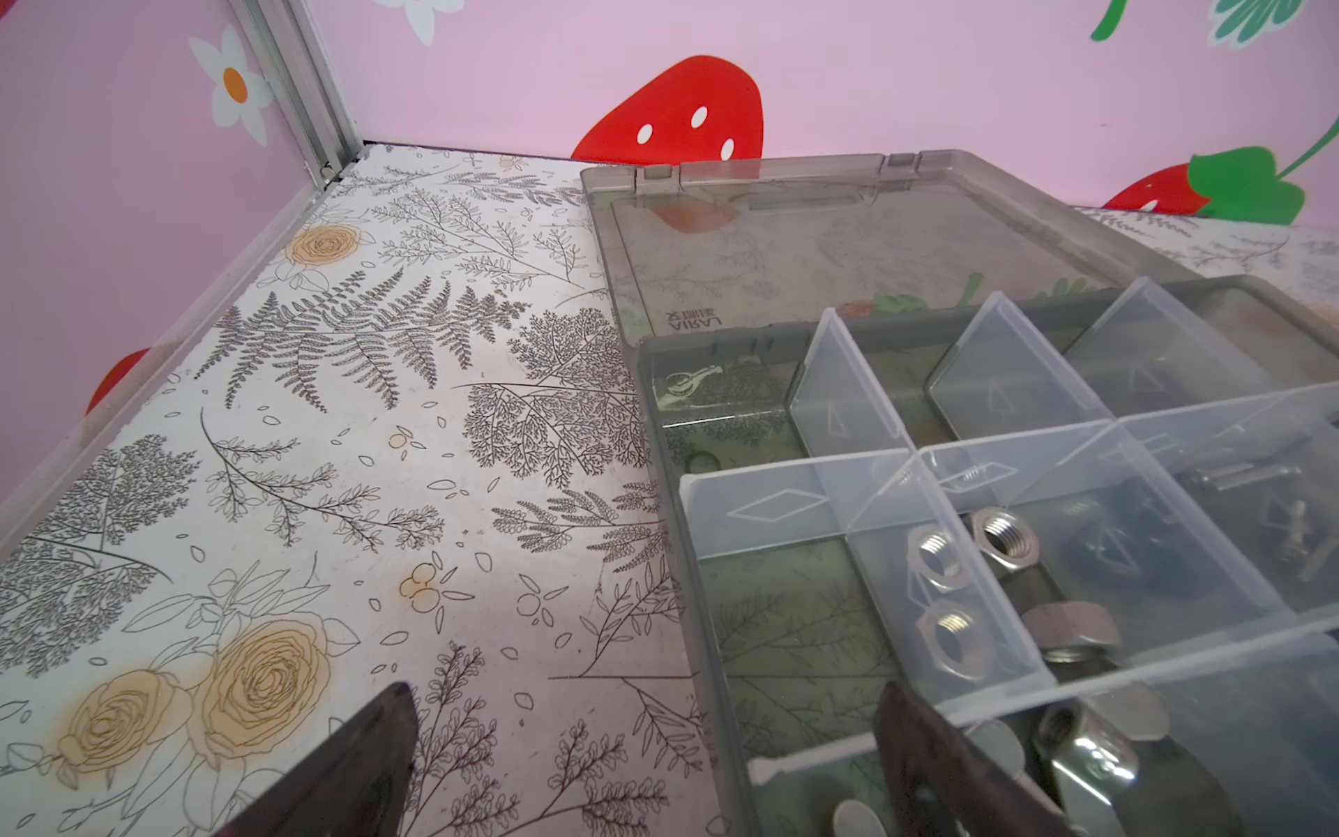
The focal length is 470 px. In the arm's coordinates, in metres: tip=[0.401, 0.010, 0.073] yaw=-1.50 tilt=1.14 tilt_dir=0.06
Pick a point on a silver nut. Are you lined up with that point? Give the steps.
Silver nut: at (959, 643)
Going straight down, the gripper lands at: (650, 745)
Gap right in the picture ≈ 0.085 m
Gap up in the picture ≈ 0.019 m
Picture right, in the arm's axes = (cos(yaw), sin(yaw)) = (cos(-1.50), sin(-1.50)) = (0.071, -0.997)
Picture up, in the arm's axes = (-sin(yaw), cos(yaw)) = (0.997, 0.071)
Move = gap right · picture right + gap up · picture up = 0.085 · (0.071, -0.997) + 0.019 · (0.997, 0.071) = (0.025, -0.083) m
Target = tip + move = (0.401, 0.010) + (0.025, -0.083) = (0.426, -0.073) m
Distance to move = √(0.025² + (-0.083)²) = 0.087 m
Lined up (within 0.02 m)? 0.087 ≥ 0.02, so no
